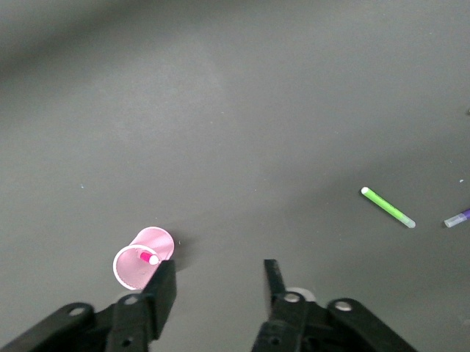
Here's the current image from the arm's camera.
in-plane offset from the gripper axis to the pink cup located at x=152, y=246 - left: 14.8 cm, then down: 9.3 cm
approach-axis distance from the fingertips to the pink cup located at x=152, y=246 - 35.5 cm
